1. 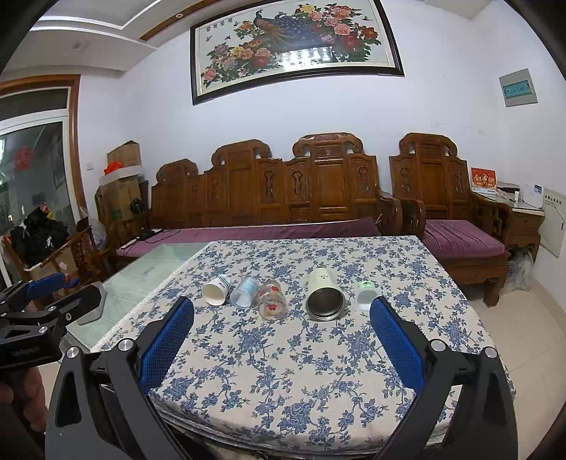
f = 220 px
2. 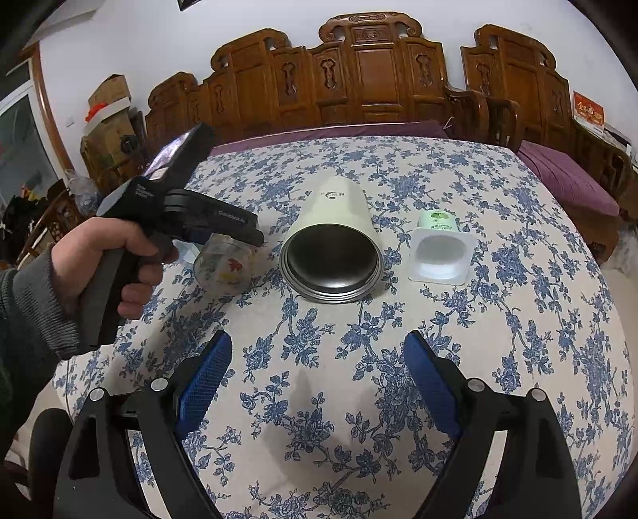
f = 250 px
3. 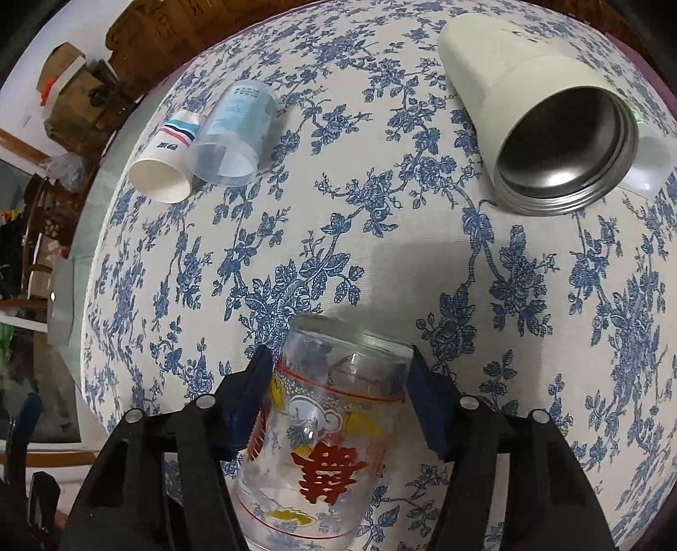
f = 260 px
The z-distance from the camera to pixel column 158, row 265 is 0.2 meters.
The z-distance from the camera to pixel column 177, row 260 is 0.2 meters.
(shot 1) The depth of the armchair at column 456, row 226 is 1.1 meters.
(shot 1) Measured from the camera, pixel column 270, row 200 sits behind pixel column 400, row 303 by 1.2 meters.
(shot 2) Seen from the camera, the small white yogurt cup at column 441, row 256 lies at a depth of 0.2 meters.
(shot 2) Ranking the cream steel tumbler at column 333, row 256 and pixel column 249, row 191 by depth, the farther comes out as pixel column 249, row 191.
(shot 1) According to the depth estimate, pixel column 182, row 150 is 1.8 meters from the camera.
